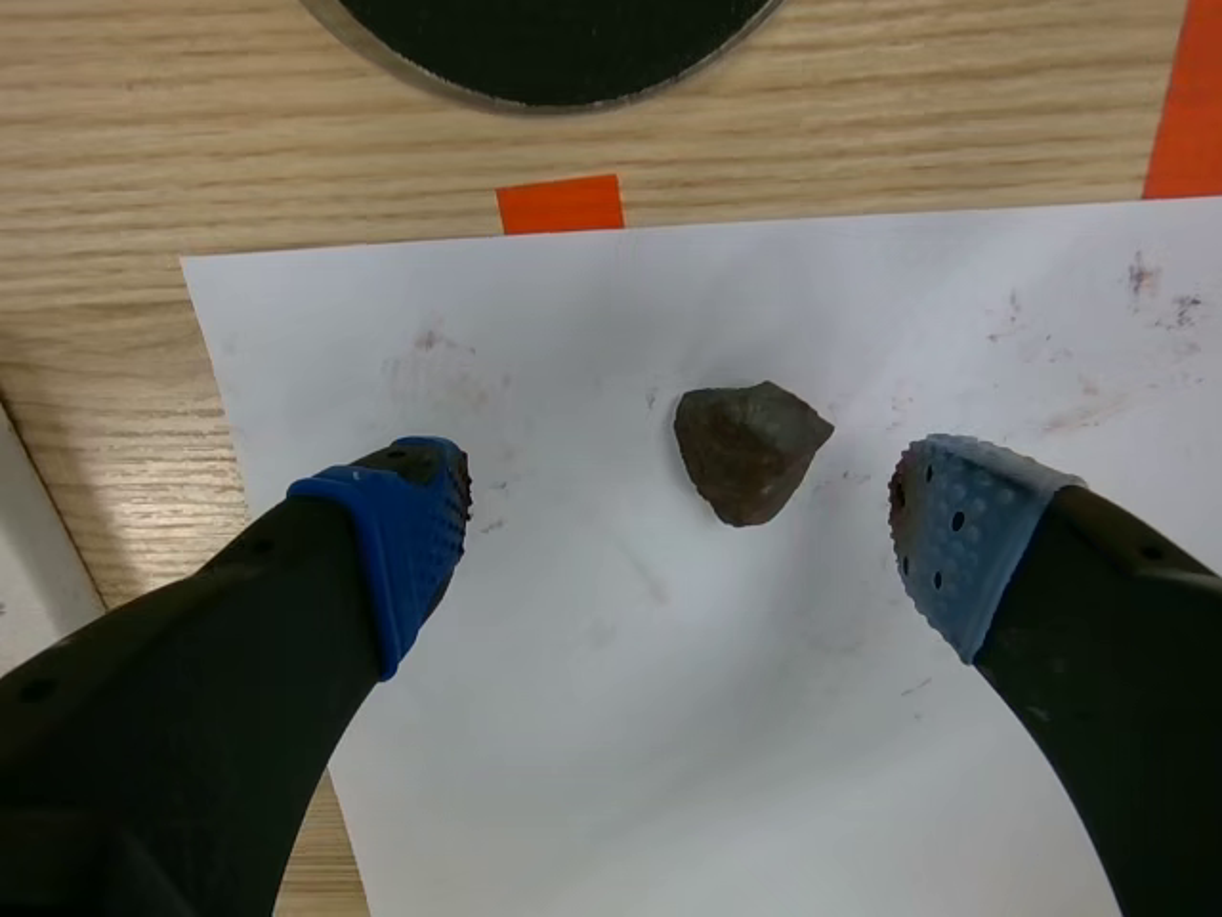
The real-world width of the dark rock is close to one inch.
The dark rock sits five inches from the camera.
